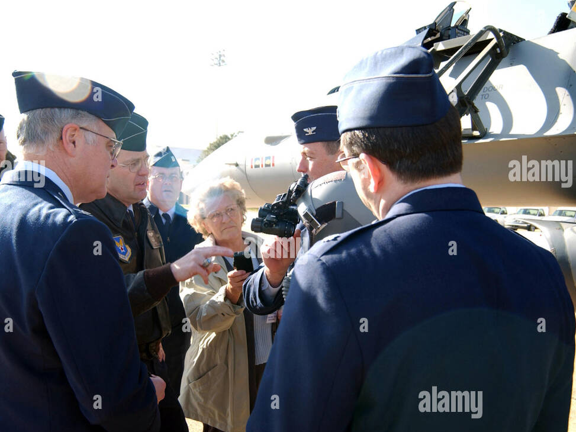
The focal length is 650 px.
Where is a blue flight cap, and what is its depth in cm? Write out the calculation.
Position in the image: (71, 97)
Endpoints: (14, 81), (131, 111)
Size in pixels = sqrt((131 - 14)^2 + (111 - 81)^2) = 121 px
Real size: about 28.5 cm
Depth = focal length * real size / size in pixels = 650 * 28.5 / 121 = 153.1 cm
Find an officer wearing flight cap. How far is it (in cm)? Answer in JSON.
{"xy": [413, 325], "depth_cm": 115.9}
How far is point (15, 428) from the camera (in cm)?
139.3
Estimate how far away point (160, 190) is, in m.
2.98
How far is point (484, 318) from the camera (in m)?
1.18
